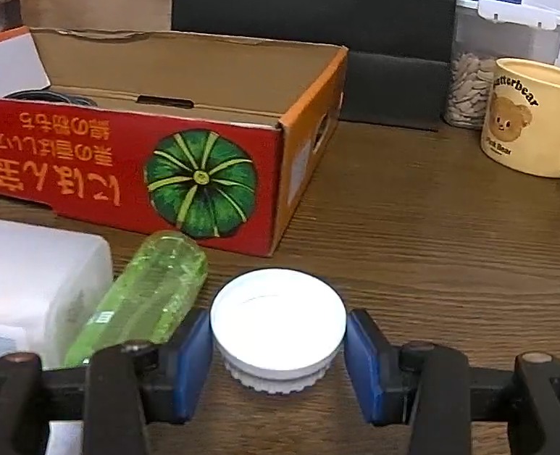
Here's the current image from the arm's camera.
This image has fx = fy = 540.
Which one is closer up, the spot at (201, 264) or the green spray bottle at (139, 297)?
The nearer one is the green spray bottle at (139, 297).
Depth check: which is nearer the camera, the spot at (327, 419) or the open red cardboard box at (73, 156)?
The spot at (327, 419) is nearer the lens.
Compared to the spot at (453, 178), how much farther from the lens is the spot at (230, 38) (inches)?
Just about 2.6 inches.
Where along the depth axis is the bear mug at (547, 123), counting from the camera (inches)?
Approximately 14.9 inches.
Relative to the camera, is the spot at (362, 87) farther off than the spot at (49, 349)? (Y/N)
Y
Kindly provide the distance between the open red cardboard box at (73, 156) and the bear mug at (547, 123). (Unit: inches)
Approximately 13.4 inches.
